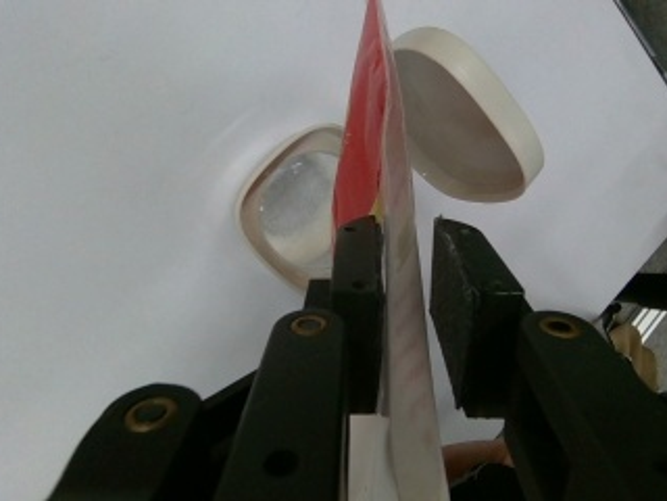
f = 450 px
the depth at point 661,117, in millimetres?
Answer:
about 366 millimetres
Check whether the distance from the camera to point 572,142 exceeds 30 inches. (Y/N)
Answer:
N
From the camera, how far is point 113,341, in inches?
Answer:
about 11.7 inches
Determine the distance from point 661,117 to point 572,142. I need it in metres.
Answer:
about 0.093 metres
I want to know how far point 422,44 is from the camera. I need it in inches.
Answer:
about 5.6 inches
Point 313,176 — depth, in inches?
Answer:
about 12.3 inches
